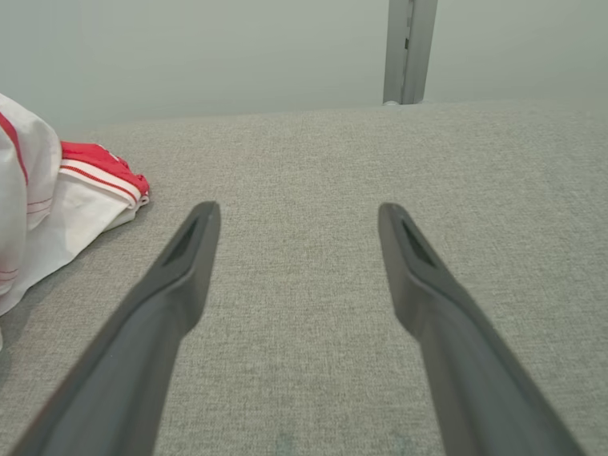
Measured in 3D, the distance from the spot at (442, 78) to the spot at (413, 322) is 70.0 cm.
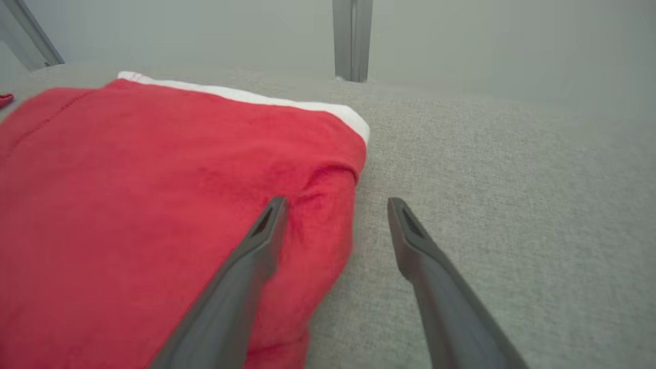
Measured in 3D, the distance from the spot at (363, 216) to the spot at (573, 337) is 10.2 cm.
